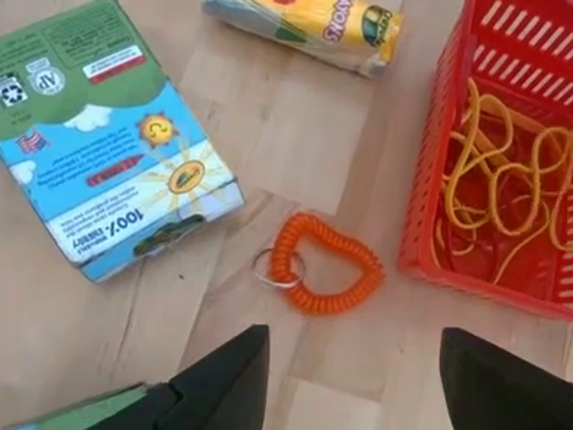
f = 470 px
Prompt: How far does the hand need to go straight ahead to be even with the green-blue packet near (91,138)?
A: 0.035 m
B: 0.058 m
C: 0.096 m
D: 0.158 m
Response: C

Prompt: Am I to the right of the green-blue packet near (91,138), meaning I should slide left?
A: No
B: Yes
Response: B

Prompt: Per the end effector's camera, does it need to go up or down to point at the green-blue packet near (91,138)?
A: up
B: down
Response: A

